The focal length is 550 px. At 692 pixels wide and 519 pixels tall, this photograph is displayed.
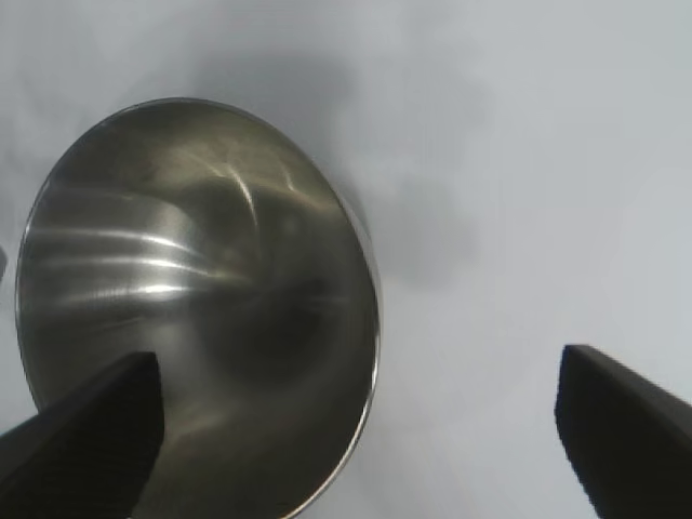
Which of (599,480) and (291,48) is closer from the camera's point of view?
(599,480)

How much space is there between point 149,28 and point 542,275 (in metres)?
0.272

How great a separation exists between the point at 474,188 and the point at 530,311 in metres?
0.070

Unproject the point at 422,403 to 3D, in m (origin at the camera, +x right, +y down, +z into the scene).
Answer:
(0.039, 0.085, 0.300)

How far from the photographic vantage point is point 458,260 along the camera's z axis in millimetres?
296

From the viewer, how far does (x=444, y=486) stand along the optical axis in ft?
0.967

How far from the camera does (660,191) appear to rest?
26.8 cm

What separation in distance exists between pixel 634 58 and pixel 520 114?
0.057 metres

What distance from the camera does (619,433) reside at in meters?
0.098

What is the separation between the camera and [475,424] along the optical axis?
0.291 meters

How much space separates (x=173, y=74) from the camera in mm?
339

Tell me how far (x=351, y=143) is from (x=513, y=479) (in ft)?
0.646

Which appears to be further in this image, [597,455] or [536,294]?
[536,294]

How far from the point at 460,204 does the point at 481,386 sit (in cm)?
9.6

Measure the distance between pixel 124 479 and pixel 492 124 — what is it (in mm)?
245

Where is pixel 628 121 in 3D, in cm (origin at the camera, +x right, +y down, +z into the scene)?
(13.6, -6.1, 27.3)

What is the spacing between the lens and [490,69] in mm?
291

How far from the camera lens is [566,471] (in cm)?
27.8

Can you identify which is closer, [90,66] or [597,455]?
[597,455]

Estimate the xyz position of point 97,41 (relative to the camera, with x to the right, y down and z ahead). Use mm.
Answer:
(-159, -130, 353)

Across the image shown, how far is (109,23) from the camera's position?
35.1 centimetres
